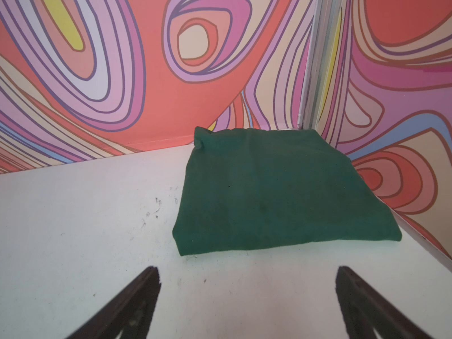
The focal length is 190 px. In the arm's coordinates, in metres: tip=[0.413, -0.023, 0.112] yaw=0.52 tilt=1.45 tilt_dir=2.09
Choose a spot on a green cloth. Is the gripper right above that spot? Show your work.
Green cloth: at (275, 189)
Where the gripper would land: below the image
Error right in the image ≈ 0.041 m
Error up in the image ≈ 0.141 m
Image right, in the arm's axes = (cos(yaw), sin(yaw)) = (cos(0.52), sin(0.52)) = (0.868, 0.497)
Image up, in the arm's axes = (-sin(yaw), cos(yaw)) = (-0.497, 0.868)
Move = error right * image right + error up * image up = 0.041 * (0.868, 0.497) + 0.141 * (-0.497, 0.868) = (-0.034, 0.143) m
Goal = tip + move = (0.413, -0.023) + (-0.034, 0.143) = (0.379, 0.120) m
Distance to move = sqrt((-0.034)^2 + 0.143^2) = 0.147 m
Lined up (within 0.02 m)? 0.147 >= 0.02, so no
